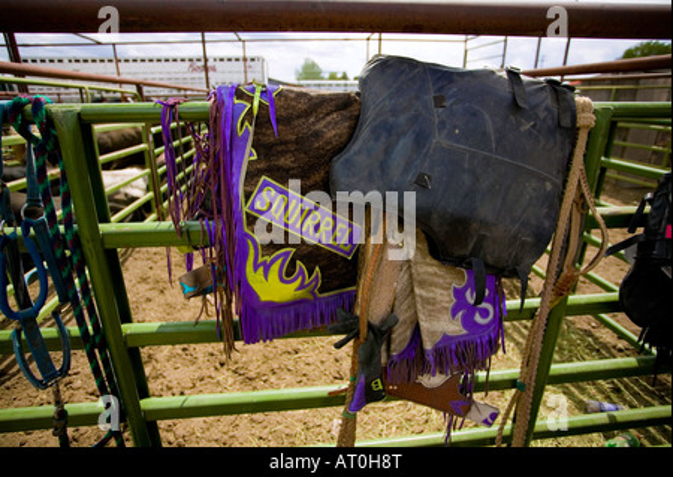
(1) Which is nearer to us in this shot, the braided rope at (555, 277) or the black fabric at (465, 157)?
Solution: The black fabric
(2) What is the depth value of the purple fringe trim at (290, 316)?
Solution: 103.0 centimetres
(3) From the camera, how far is the point at (486, 213)?
Solution: 93.2 centimetres
(4) camera to the point at (386, 265) distance pls
Solution: 97.4 centimetres
(5) depth from camera for the point at (374, 323)
Solution: 97.2 centimetres
(6) How far from the camera would you say the point at (524, 96) is?
Solution: 94.1 centimetres
(7) What's the spatial distance between the braided rope at (555, 277) and the black fabric at (465, 157)?
Solution: 41.1 centimetres
